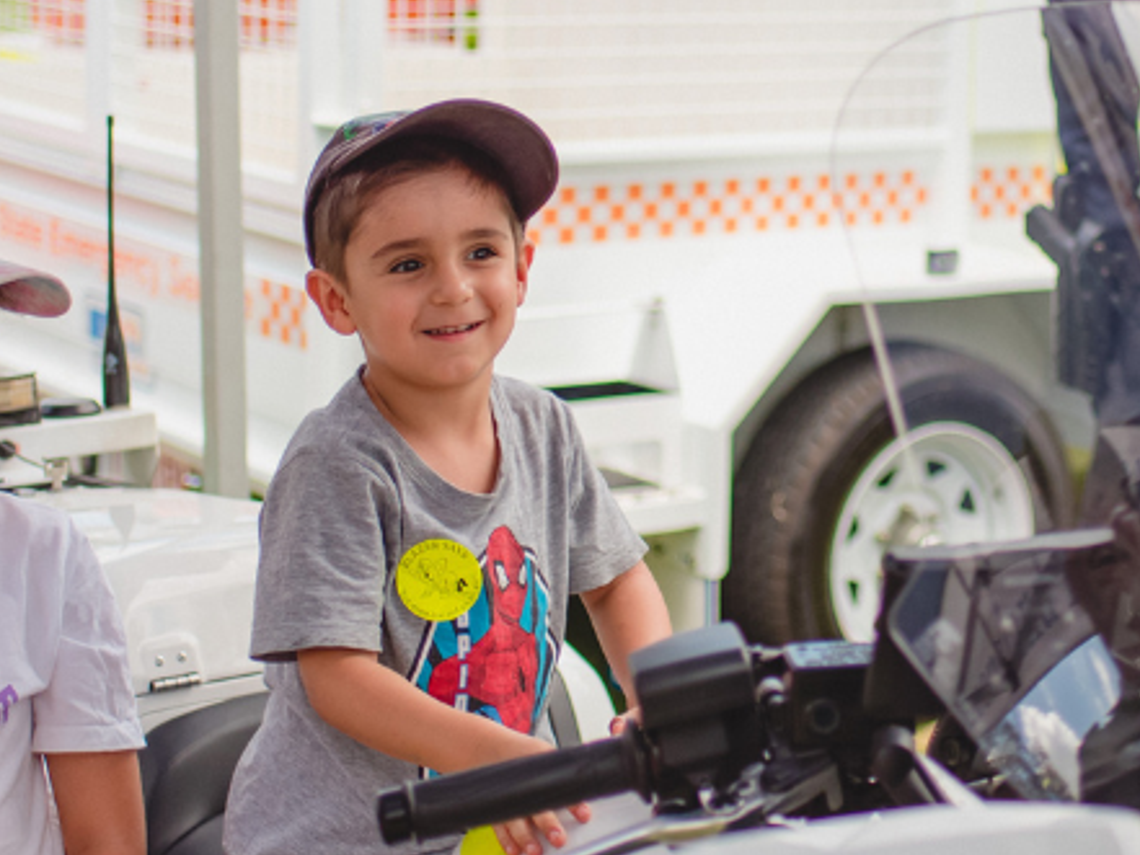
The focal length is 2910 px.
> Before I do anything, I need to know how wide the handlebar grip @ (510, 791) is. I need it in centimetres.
2.9 cm.
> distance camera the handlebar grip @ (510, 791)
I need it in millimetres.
1442 mm.
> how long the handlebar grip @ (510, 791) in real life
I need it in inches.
5.3 in.
